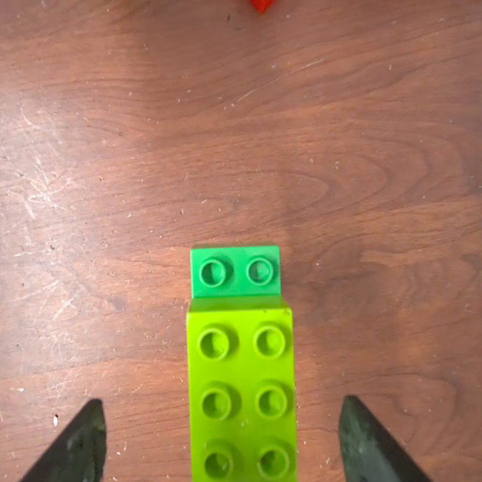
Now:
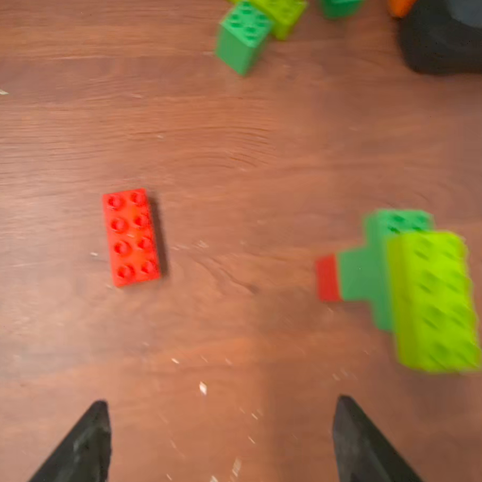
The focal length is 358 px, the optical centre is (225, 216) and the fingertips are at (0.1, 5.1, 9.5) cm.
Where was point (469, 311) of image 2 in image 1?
[295, 441]
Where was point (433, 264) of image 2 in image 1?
[233, 367]
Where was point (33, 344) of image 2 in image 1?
out of view
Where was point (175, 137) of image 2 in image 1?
[11, 102]
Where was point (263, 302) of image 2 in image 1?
[130, 320]
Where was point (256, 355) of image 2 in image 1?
[121, 385]
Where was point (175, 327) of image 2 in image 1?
[18, 351]
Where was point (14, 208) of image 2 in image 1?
out of view
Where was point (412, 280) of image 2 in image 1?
[193, 394]
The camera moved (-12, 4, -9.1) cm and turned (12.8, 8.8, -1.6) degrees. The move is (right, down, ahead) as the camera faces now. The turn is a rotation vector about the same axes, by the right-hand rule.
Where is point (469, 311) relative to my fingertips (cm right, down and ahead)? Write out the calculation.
Same point in image 1: (295, 441)
Lens distortion: small
Without the rotation = (295, 441) rotated by (-12.8, -8.8, 1.6) degrees = (238, 569)
Parallax in y = 569 − 311 = 258 px
Pixels from centre = 569 − 216 = 353 px
Depth = (focal length × move down − pixels from centre × move ahead) / parallax = (358 × 4 − 353 × (-9.1)) / 258 = (1432 − (-3212.3)) / 258 = 4644.3 / 258 = 18.0 cm
Right of the camera ≈ 12.3 cm
Down from the camera ≈ 4.5 cm
Offset = (right, down, depth) − fingertips = (12.3, 4.5, 18.0) − (0.1, 5.1, 9.5) = (12.2, -0.6, 8.5) cm
Would the fingertips close on that exact spot? no
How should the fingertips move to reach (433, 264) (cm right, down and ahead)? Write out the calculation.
Same point in image 1: (233, 367)
Lens distortion: small
Without the rotation = (233, 367) rotated by (-12.8, -8.8, 1.6) degrees = (169, 475)
Parallax in x = 169 − 433 = -264 px
Pixels from centre = 169 − 225 = -56 px
Depth = (focal length × move right − pixels from centre × move ahead) / parallax = (358 × (-12) − (-56) × (-9.1)) / (-264) = (-4296 − 509.6) / (-264) = -4805.6 / (-264) = 18.2 cm
Right of the camera ≈ 10.7 cm
Down from the camera ≈ 2.3 cm
Offset = (right, down, depth) − fingertips = (10.7, 2.3, 18.2) − (0.1, 5.1, 9.5) = (10.6, -2.8, 8.7) cm
Would the fingertips close on that exact spot? no
